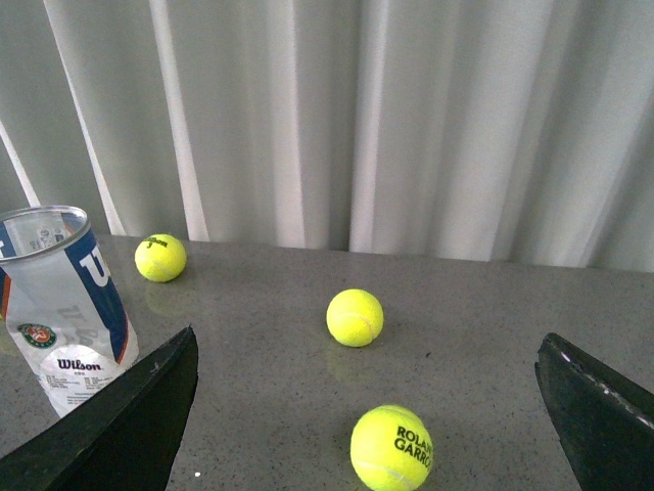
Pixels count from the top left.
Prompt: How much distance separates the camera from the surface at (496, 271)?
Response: 65.4 cm

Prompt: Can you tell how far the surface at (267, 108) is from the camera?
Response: 60.1 cm

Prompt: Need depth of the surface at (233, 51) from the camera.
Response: 56.7 cm

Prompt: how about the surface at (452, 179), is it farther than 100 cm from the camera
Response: no

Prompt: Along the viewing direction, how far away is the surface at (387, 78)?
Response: 53.8 cm

